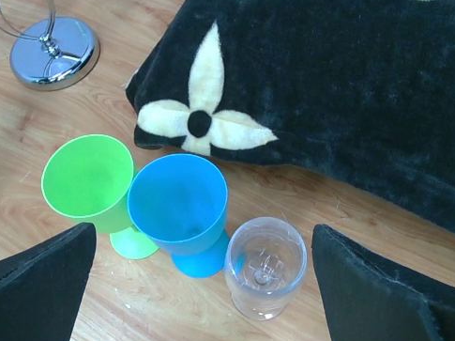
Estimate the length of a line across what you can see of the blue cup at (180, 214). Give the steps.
Actual span ≈ 8.1 cm
Endpoints: (130, 216), (226, 214)
Span in pixels = sqrt((226 - 130)^2 + (216 - 214)^2) = 96 px
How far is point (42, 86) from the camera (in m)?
0.58
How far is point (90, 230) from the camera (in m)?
0.15
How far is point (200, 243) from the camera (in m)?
0.31
